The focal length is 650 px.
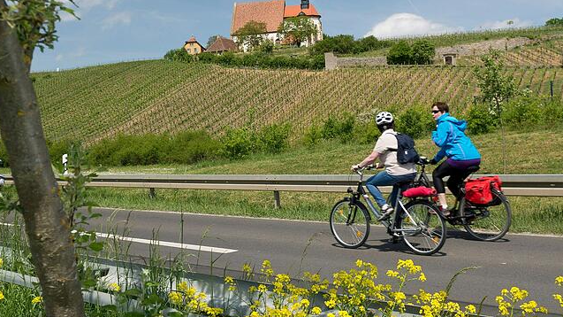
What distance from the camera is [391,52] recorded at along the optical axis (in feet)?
260

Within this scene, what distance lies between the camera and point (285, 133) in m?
33.9

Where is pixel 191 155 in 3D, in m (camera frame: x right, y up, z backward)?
(-4.88, 0.17, -35.13)

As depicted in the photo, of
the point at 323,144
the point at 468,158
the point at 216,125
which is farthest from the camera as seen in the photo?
the point at 216,125

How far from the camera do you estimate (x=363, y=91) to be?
184ft

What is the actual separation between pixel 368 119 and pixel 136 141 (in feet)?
47.2

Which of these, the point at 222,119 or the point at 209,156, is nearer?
the point at 209,156

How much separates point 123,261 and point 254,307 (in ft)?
5.47

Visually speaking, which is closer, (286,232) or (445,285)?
(445,285)

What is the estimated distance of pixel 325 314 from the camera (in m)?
3.03

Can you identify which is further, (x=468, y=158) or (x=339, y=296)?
(x=468, y=158)

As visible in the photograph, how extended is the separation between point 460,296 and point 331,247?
11.1 feet

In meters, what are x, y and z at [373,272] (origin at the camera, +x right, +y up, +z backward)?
(0.53, -0.65, -3.72)

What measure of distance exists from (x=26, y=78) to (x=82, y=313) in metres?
0.88

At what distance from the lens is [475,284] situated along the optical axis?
22.9 feet

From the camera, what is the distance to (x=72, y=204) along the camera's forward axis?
2.39 meters

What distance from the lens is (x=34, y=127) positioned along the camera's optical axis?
2.06 metres

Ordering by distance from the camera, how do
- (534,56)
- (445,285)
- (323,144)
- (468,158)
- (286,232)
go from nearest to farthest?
(445,285)
(468,158)
(286,232)
(323,144)
(534,56)

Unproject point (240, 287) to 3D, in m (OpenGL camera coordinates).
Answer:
(-0.21, -0.68, -3.42)

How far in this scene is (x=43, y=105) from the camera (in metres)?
72.2

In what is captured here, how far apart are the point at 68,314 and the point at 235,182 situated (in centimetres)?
1326

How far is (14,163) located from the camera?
205 centimetres

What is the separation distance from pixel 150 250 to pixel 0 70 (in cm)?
270
